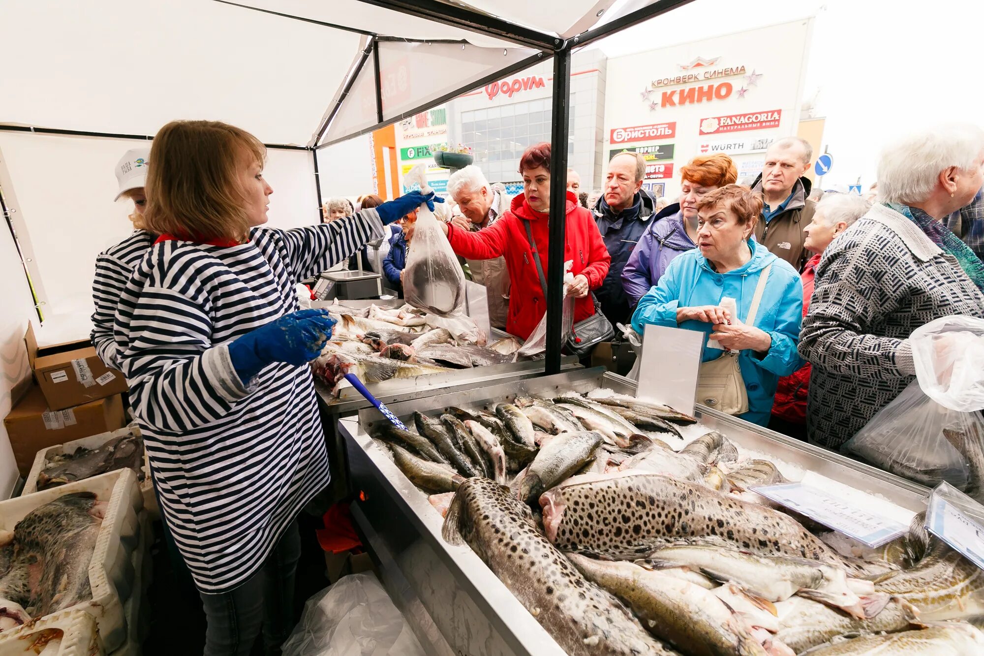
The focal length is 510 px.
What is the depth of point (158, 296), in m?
0.881
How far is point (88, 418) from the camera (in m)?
2.162
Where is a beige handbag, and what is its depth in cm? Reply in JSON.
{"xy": [726, 368], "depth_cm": 141.8}
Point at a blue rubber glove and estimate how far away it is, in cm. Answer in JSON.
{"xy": [281, 342], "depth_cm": 85.5}
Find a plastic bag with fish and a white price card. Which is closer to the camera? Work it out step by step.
Plastic bag with fish: pixel (431, 261), depth ~ 159.2 cm
White price card: pixel (835, 512), depth ~ 92.0 cm
Comparison: 92.0 < 159.2
Answer: white price card
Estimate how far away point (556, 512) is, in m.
0.899
